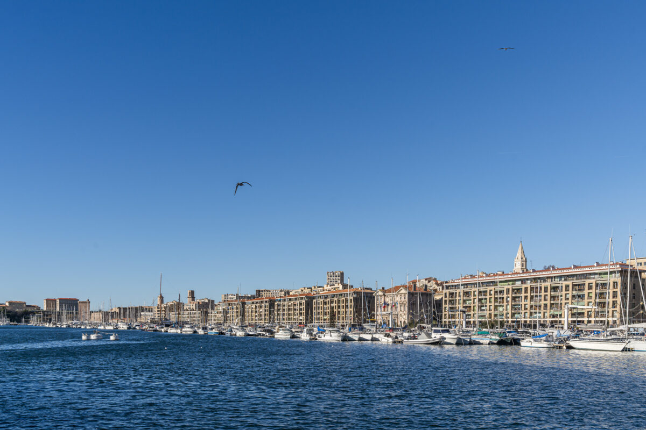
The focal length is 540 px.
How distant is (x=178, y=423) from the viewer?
140 ft

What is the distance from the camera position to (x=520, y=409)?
49125 millimetres

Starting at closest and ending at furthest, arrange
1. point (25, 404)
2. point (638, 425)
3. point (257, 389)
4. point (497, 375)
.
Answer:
1. point (638, 425)
2. point (25, 404)
3. point (257, 389)
4. point (497, 375)

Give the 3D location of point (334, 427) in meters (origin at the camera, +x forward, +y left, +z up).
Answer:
(41.62, -0.89, -16.42)

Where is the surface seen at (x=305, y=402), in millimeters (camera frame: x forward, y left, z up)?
(51719, 1681, -18023)

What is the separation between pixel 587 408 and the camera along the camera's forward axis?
162 ft

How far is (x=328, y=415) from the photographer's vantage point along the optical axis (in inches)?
1799

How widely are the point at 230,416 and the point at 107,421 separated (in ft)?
31.8

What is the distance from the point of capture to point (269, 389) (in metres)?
60.1

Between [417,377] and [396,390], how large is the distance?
495 inches

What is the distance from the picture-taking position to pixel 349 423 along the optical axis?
42.7 metres

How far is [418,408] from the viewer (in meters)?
49.1

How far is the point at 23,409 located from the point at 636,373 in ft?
243

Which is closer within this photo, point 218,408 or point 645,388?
point 218,408

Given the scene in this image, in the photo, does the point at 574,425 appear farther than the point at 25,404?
No

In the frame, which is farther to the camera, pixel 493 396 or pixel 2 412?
pixel 493 396

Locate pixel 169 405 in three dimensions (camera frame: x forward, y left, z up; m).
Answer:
(50.19, 14.33, -17.74)

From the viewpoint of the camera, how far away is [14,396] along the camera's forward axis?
54.9 meters

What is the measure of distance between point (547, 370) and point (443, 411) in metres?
38.6

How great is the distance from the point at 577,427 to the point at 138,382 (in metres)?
48.8

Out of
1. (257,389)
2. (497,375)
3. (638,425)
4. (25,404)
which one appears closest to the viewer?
(638,425)

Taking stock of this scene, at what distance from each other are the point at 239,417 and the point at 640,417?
33.9m

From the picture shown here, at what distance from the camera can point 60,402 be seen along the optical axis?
51.6m
